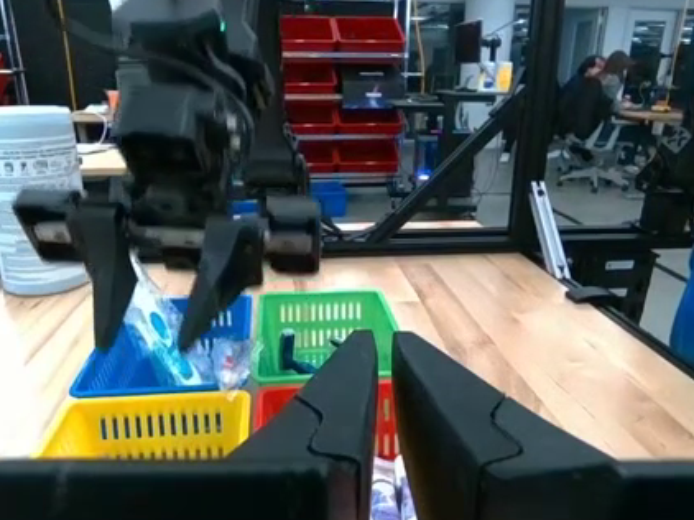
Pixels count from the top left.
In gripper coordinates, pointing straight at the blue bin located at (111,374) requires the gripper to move down.
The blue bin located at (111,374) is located 32.5 cm from the end effector's fingertips.
